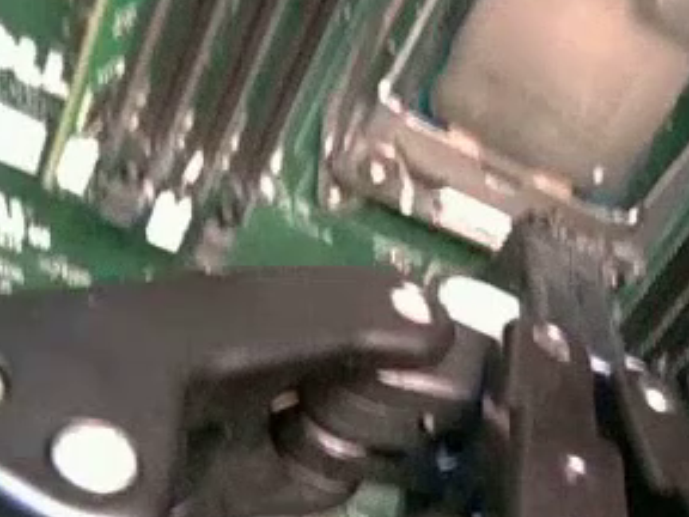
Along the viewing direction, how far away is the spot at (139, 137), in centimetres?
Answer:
20.1 centimetres
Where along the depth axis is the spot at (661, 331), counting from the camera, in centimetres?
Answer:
21.3 centimetres
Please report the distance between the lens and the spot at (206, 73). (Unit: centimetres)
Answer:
19.6 centimetres
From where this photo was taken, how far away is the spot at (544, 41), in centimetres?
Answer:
17.8 centimetres
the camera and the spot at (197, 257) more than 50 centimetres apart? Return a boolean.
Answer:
false
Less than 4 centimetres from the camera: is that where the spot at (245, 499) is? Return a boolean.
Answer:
false
